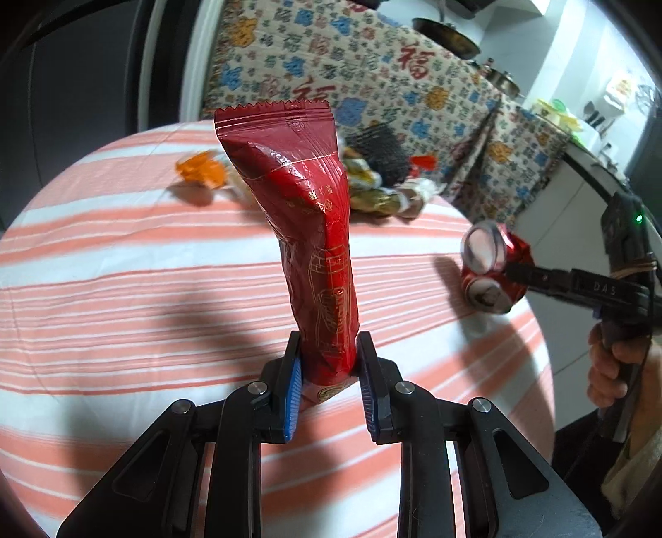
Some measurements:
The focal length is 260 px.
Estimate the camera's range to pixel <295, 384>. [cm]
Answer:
About 8.5 centimeters from the camera.
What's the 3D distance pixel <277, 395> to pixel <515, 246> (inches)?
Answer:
Approximately 9.2 inches.
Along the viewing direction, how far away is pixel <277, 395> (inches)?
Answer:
The depth is 2.8 inches.
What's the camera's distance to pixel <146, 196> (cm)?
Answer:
The depth is 19.0 centimeters.
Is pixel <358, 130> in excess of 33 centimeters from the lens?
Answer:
Yes
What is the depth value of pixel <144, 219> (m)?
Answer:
Its depth is about 0.173 meters.
